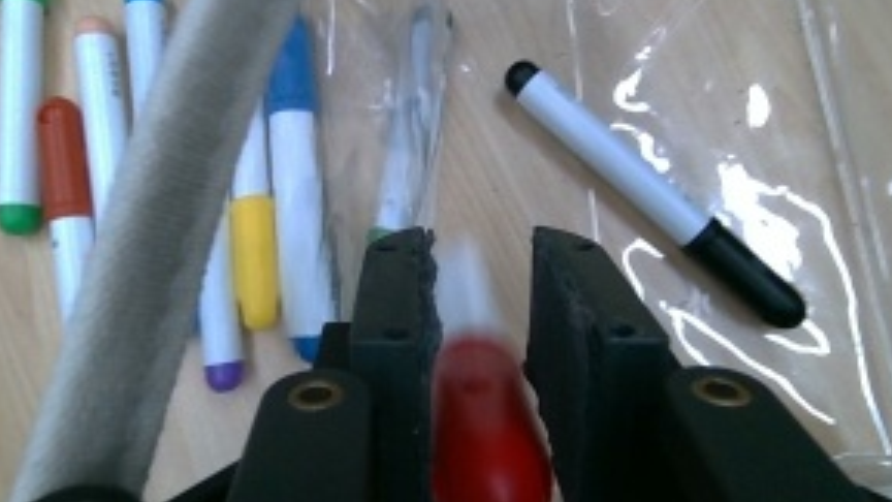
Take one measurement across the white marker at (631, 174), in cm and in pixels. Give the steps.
True size ≈ 13.8 cm
Endpoints: (510, 68), (799, 321)
Size in pixels = sqrt((799 - 510)^2 + (321 - 68)^2) = 384 px
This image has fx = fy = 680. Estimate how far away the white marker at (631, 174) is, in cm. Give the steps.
Depth = focal length * true size / size in pixels = 680 * 13.8 / 384 = 24.4 cm
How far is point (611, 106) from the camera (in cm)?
25.9
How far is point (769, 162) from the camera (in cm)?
25.6
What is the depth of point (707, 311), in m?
0.247
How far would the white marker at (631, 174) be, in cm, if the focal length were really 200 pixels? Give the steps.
Depth = focal length * true size / size in pixels = 200 * 13.8 / 384 = 7.2 cm
